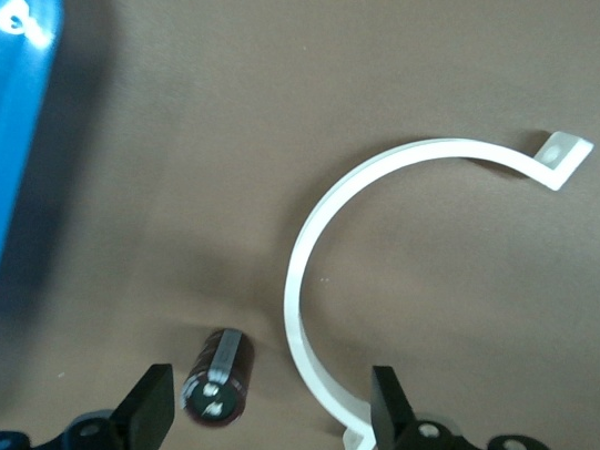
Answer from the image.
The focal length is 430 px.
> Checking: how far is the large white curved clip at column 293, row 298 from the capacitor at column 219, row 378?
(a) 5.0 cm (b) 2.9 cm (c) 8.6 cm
(a) 5.0 cm
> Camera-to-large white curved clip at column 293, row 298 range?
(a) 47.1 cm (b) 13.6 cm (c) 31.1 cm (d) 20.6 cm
(d) 20.6 cm
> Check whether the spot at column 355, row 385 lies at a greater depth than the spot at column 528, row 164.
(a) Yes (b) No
(a) Yes
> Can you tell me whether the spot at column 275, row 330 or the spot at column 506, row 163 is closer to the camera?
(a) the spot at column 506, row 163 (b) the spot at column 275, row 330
(a) the spot at column 506, row 163
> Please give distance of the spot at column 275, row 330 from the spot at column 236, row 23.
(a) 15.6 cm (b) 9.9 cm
(a) 15.6 cm
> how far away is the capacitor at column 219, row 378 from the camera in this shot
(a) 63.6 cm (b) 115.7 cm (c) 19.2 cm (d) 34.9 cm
(c) 19.2 cm
